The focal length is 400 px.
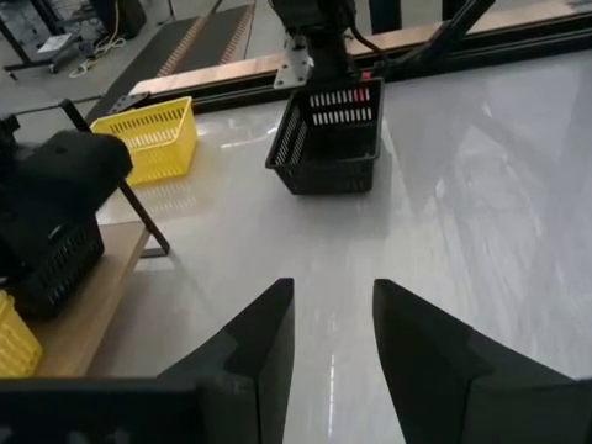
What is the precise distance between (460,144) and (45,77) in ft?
13.537

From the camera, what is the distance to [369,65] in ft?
1.955

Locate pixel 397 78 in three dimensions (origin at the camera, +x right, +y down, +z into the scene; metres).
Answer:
(0.141, -0.200, 0.555)

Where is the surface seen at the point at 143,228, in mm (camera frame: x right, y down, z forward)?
(-149, 7, 391)

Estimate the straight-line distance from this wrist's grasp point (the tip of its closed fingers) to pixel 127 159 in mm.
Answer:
182

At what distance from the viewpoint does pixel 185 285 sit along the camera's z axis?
38.6 cm

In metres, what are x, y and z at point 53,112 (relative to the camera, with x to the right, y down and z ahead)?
(-1.783, -0.802, 2.930)

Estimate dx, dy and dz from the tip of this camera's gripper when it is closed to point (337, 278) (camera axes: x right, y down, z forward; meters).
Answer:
(0.025, 0.029, 0.240)

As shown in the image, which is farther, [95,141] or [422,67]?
[422,67]

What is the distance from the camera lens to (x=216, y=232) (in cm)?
42.9

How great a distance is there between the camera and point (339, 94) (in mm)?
497

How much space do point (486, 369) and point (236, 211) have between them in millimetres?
400

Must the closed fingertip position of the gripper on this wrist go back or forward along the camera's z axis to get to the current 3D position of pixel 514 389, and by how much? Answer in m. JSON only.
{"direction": "back", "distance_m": 0.061}

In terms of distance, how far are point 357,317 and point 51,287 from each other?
24.2 centimetres

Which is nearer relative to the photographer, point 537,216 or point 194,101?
point 537,216

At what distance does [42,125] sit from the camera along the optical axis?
283.2 centimetres

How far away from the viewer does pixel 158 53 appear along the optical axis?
323.9 centimetres

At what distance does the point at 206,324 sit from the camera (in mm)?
347

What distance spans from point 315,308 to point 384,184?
0.161m

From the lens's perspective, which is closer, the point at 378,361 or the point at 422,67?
the point at 378,361

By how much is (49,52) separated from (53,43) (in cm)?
13.3

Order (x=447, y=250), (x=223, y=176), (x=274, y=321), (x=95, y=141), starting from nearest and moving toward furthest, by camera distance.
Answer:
(x=274, y=321)
(x=95, y=141)
(x=447, y=250)
(x=223, y=176)

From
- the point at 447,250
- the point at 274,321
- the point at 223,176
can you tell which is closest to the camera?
the point at 274,321

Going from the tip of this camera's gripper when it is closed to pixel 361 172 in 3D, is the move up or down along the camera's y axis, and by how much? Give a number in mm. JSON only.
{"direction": "up", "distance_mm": 69}

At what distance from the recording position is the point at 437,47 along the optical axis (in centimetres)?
52.0

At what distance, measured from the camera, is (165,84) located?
2.443 ft

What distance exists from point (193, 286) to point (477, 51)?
1.551ft
